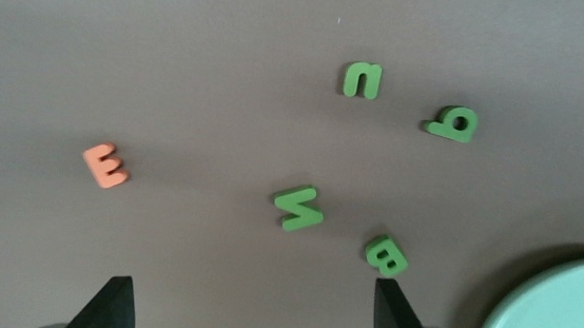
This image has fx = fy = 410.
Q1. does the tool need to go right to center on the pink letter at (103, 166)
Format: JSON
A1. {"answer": false}

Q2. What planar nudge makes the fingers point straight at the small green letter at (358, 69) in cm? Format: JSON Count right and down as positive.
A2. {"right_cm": 6.4, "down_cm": -10.5}

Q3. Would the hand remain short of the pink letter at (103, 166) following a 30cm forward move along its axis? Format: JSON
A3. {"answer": false}

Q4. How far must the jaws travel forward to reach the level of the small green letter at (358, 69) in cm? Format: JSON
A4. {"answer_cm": 12.3}

